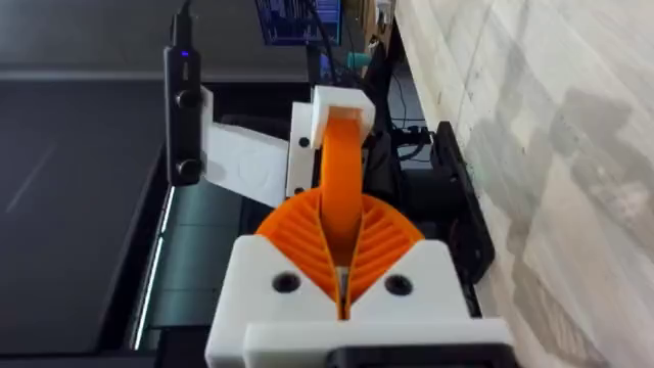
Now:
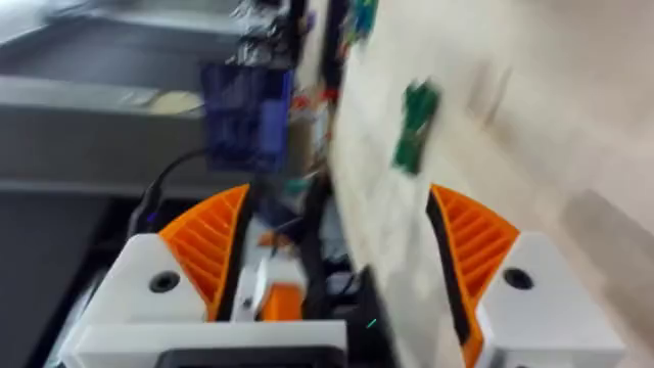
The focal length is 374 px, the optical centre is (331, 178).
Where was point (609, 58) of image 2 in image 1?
out of view
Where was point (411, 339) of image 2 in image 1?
[500, 195]
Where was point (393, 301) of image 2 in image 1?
[478, 155]
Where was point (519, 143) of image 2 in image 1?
out of view
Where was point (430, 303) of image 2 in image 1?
[534, 147]
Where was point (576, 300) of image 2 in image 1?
on the gripper
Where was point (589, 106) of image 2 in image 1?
out of view
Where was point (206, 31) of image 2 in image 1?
out of view
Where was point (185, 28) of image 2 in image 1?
out of view
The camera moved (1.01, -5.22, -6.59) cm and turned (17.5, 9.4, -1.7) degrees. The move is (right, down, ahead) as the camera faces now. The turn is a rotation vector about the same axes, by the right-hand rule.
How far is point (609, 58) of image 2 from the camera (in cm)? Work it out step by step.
In image 1: out of view, so can't triangulate
Estimated depth ≈ 19.8 cm
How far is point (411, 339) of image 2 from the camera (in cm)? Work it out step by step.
In image 1: (500, 195)
Lens distortion: small
With the camera's turn undone = (500, 195) rotated by (-17.5, -9.4, 1.7) degrees = (436, 315)
Parallax in x = 436 − 411 = 25 px
Pixels from centre = 436 − 331 = 105 px
Depth = (focal length × move right − pixels from centre × move ahead) ÷ parallax = (374 × 1.01 − 105 × (-6.59)) ÷ 25 = (377.74 − (-691.95)) ÷ 25 = 1069.69 ÷ 25 = 42.8 cm
